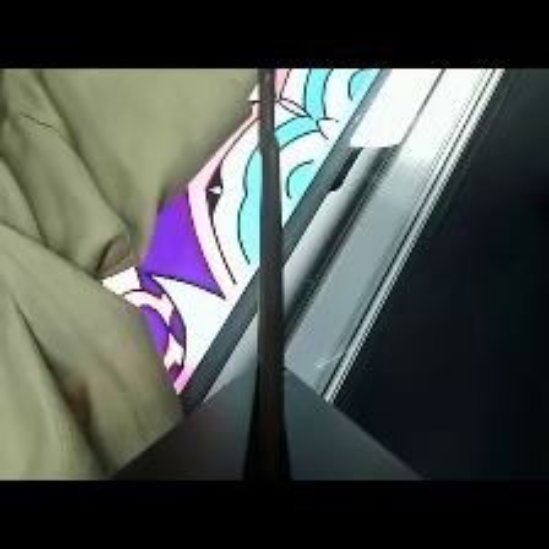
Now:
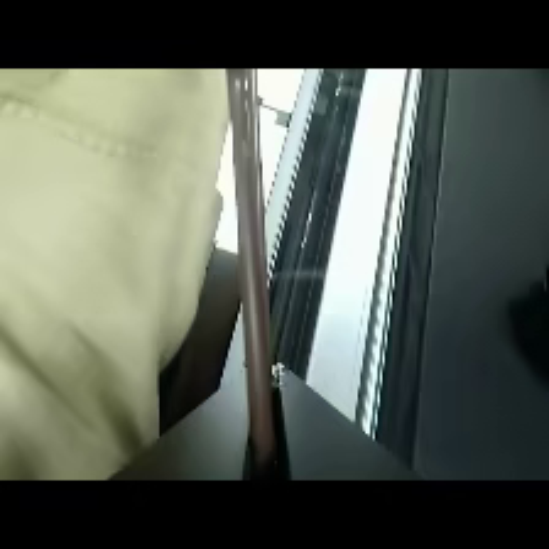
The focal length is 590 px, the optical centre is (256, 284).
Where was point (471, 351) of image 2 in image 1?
[498, 216]
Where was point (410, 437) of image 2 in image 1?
[425, 260]
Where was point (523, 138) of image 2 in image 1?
out of view
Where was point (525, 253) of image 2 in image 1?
out of view
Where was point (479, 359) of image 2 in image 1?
[502, 222]
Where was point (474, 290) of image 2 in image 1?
[517, 173]
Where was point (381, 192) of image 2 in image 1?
[465, 88]
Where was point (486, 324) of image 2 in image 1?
[519, 200]
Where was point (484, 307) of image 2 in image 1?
[521, 187]
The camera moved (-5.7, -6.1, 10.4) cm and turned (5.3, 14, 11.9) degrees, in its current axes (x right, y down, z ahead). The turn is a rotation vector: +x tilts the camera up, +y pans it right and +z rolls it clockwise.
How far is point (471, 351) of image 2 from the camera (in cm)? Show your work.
Match in image 1: (498, 216)
Lens distortion: small
Without the rotation = (498, 216) rotated by (-5.3, -14, -11.9) degrees = (330, 243)
Disparity in x = 330 - 471 = -141 px
Pixels from centre = 330 - 256 = 74 px
Depth = (focal length × move right - pixels from centre × move ahead) / disparity = (590 × (-5.7) - 74 × 10.4) / (-141) = (-3363 - 769.6) / (-141) = -4132.6 / (-141) = 29.3 cm
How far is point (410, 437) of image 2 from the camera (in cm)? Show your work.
Match in image 1: (425, 260)
Lens distortion: small
Without the rotation = (425, 260) rotated by (-5.3, -14, -11.9) degrees = (275, 296)
Disparity in y = 296 - 437 = -141 px
Pixels from centre = 296 - 284 = 12 px
Depth = (focal length × move down - pixels from centre × move ahead) / disparity = (590 × (-6.1) - 12 × 10.4) / (-141) = (-3599 - 124.8) / (-141) = -3723.8 / (-141) = 26.4 cm
